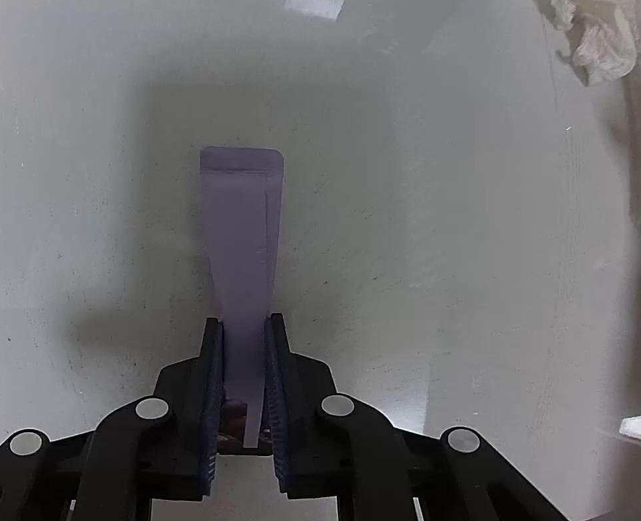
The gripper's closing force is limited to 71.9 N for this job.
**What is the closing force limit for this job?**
The closing force limit is 71.9 N.

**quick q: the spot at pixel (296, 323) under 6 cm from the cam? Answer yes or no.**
no

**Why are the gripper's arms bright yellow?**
The gripper's arms are actually black, not bright yellow.

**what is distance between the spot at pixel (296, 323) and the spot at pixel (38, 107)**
They're about 13.0 cm apart.

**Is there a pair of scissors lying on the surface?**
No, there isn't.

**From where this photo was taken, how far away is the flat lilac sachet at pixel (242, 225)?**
It's about 12.4 cm away.

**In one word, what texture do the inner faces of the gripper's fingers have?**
Ridged

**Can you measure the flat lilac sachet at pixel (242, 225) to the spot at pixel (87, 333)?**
About 6.7 cm apart.

